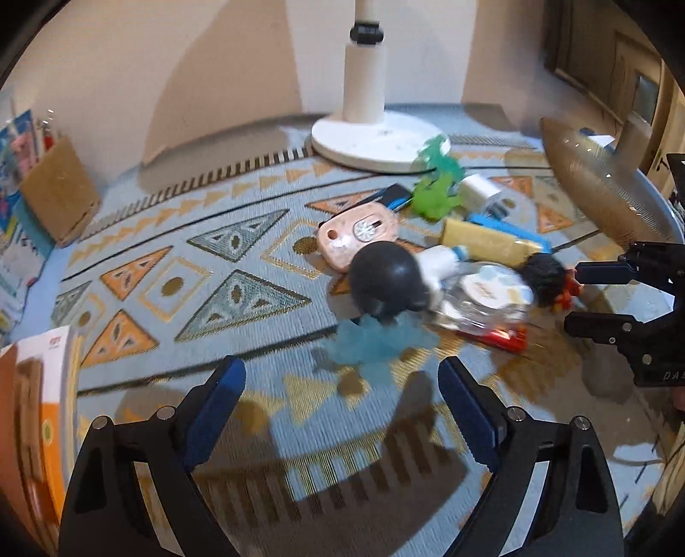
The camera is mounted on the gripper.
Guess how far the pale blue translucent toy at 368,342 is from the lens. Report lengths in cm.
11.4 centimetres
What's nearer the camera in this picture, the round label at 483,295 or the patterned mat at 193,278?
the round label
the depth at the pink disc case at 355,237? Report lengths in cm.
15.8 centimetres
